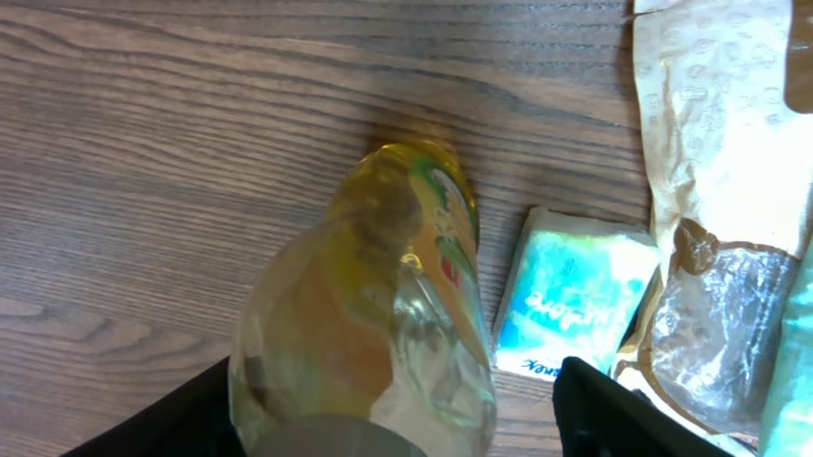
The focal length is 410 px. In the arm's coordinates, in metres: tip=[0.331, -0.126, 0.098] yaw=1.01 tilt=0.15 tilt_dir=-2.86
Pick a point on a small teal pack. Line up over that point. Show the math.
Small teal pack: pixel (586, 259)
Spot straight below the gripper: (431, 223)
Error right in the picture ≈ 0.062 m
Error up in the picture ≈ 0.000 m
Picture right, in the arm's axes = (cos(yaw), sin(yaw)) = (cos(1.01), sin(1.01)) = (0.532, 0.847)
Picture up, in the arm's axes = (-sin(yaw), cos(yaw)) = (-0.847, 0.532)
Move = error right × picture right + error up × picture up = 0.062 × (0.532, 0.847) + 0.000 × (-0.847, 0.532) = (0.033, 0.053) m
Target = tip + move = (0.331, -0.126) + (0.033, 0.053) = (0.364, -0.073) m
Length of the move = √(0.033² + 0.053²) = 0.062 m
Lined up before the move (within 0.02 m)? 0.062 ≥ 0.02, so no
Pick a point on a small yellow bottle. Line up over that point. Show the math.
Small yellow bottle: pixel (360, 359)
Spot straight below the gripper: (431, 223)
Error right in the picture ≈ -0.006 m
Error up in the picture ≈ 0.020 m, ignoring height (the point only appears below the landing spot because of the viewpoint)
Picture right, in the arm's axes = (cos(yaw), sin(yaw)) = (cos(1.01), sin(1.01)) = (0.532, 0.847)
Picture up, in the arm's axes = (-sin(yaw), cos(yaw)) = (-0.847, 0.532)
Move = error right × picture right + error up × picture up = -0.006 × (0.532, 0.847) + 0.020 × (-0.847, 0.532) = (-0.020, 0.006) m
Target = tip + move = (0.331, -0.126) + (-0.020, 0.006) = (0.311, -0.120) m
Length of the move = √((-0.020)² + 0.006²) = 0.021 m
Lined up before the move (within 0.02 m)? 0.021 ≥ 0.02, so no
